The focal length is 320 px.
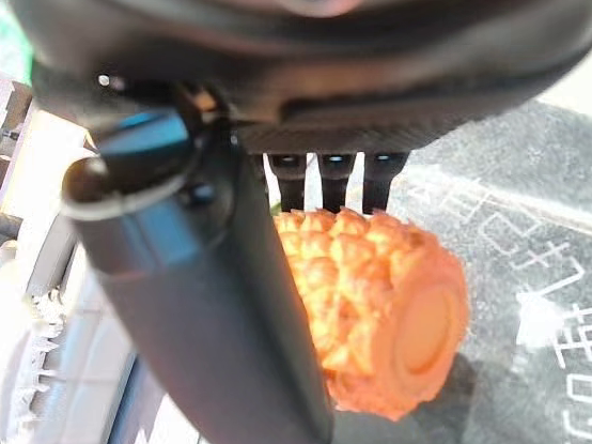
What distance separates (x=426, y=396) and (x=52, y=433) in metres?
1.249

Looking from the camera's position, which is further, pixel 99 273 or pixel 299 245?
pixel 299 245

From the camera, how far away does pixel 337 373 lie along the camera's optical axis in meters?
0.091

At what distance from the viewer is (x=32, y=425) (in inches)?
34.88

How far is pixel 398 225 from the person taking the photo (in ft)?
0.354

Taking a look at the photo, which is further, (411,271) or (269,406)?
(411,271)

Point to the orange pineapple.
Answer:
(379, 299)

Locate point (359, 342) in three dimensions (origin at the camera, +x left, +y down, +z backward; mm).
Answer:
(-18, 34, -89)

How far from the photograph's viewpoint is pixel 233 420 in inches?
2.33

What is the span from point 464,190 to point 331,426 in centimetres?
13.2

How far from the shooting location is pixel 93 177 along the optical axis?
4.7 centimetres

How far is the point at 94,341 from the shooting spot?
99.5 centimetres

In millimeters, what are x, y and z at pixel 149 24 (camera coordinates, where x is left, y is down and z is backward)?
(17, -23, -41)

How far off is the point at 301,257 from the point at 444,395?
0.332 ft

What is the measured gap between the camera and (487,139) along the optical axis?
16.1cm

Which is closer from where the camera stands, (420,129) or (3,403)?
(420,129)

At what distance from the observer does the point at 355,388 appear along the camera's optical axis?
9.0cm
